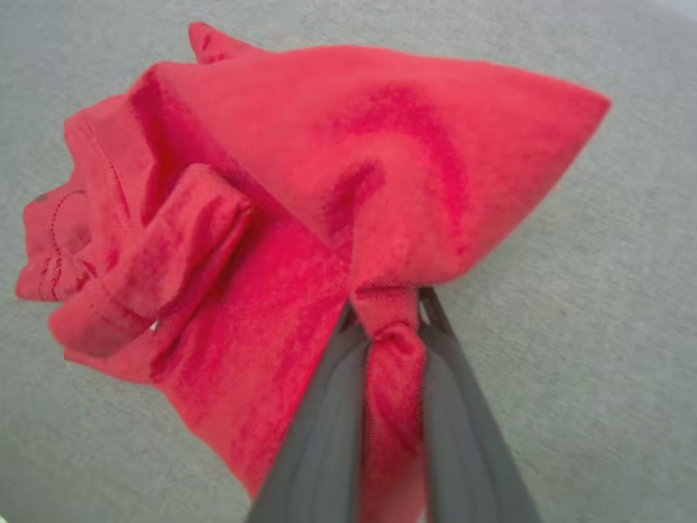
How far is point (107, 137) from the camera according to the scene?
0.522ft

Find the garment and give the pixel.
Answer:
(360, 144)

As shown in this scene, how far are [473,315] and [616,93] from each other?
16.6cm

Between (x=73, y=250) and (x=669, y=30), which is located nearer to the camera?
(x=73, y=250)

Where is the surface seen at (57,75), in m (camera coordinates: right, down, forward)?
(-0.175, -0.112, 0.222)

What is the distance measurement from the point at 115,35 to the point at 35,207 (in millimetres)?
123

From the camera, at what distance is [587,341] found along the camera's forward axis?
15.5 centimetres

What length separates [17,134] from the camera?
0.701 ft

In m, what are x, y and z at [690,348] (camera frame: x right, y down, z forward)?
(0.165, 0.042, 0.150)

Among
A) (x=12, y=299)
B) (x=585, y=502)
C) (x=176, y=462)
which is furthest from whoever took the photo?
(x=12, y=299)

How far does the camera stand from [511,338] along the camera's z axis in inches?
6.24

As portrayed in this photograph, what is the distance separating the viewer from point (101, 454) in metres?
0.17

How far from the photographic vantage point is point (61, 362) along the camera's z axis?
0.18 metres

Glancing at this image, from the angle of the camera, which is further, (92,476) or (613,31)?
(613,31)

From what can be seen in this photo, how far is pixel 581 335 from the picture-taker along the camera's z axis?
15.6cm

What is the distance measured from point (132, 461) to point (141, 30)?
24.4cm

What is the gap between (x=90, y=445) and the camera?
0.17m

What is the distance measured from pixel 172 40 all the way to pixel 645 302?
0.30 metres
